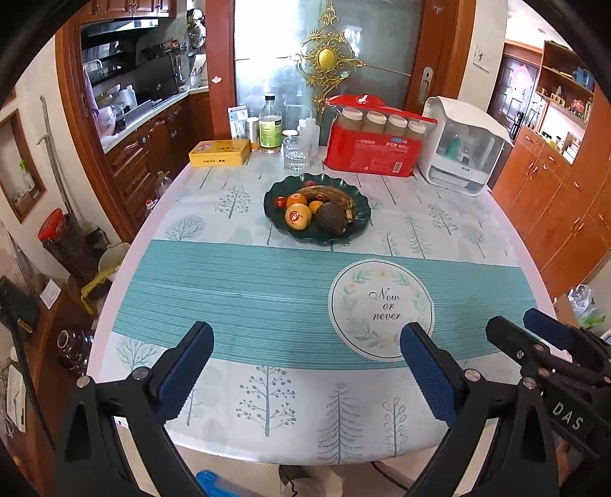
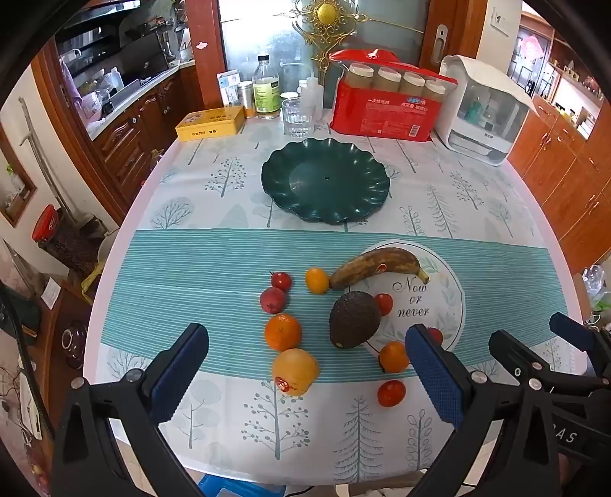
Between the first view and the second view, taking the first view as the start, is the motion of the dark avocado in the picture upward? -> no
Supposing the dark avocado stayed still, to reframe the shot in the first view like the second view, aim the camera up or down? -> up
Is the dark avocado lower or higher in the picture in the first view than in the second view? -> higher
